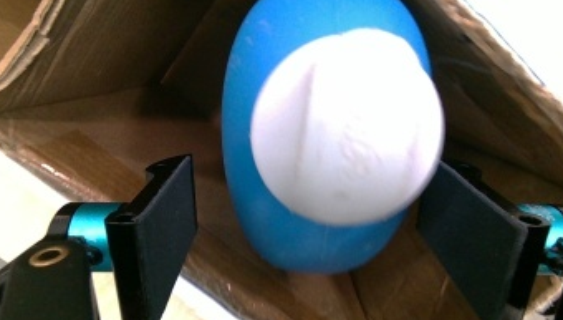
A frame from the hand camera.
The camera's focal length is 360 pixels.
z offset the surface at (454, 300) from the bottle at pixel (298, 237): 4cm
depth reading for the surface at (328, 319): 13cm
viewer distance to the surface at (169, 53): 22cm
